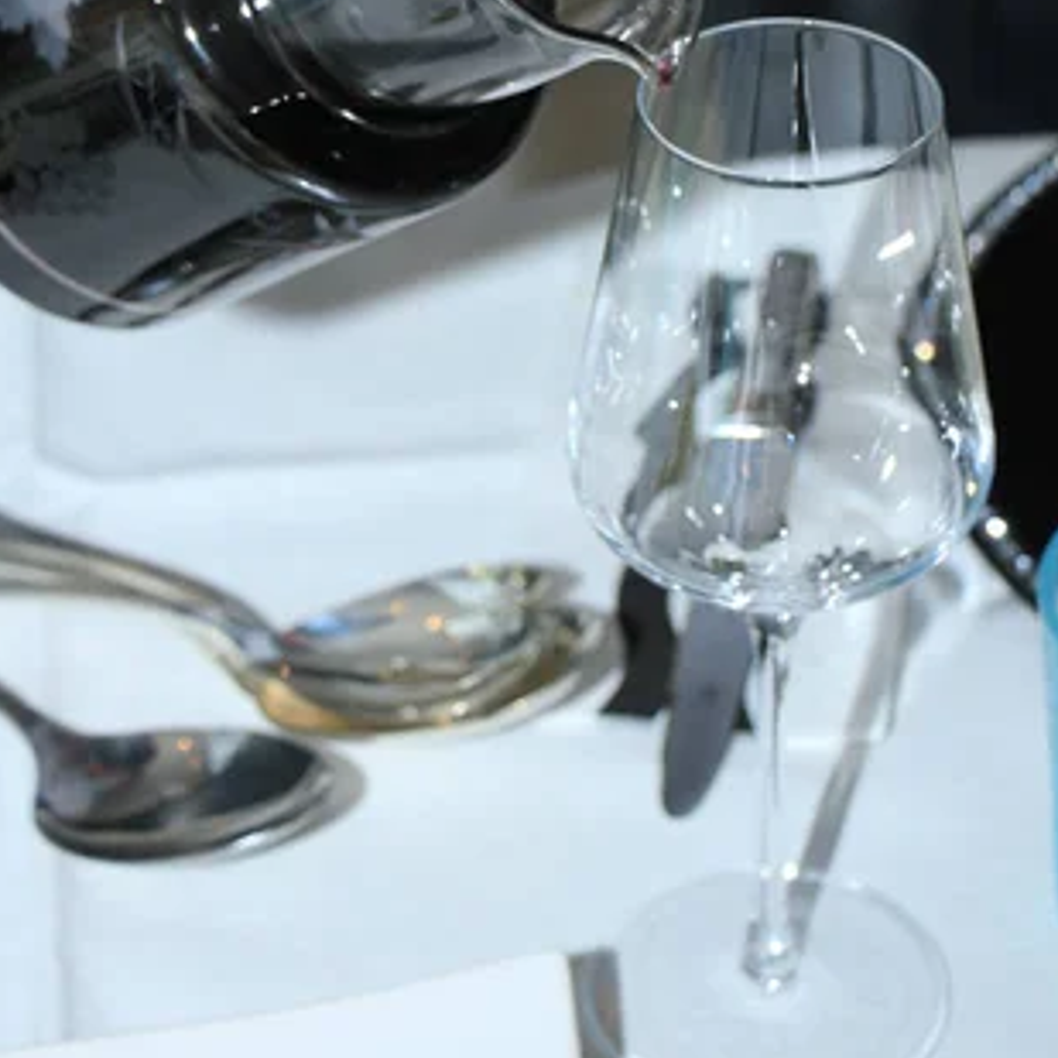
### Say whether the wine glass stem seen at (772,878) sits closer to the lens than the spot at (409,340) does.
Yes

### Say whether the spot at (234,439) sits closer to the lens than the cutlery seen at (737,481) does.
No

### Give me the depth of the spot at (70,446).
Roughly 97.5 cm

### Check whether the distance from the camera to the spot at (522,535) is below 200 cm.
Yes

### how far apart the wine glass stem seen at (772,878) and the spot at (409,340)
Roughly 22.0 cm

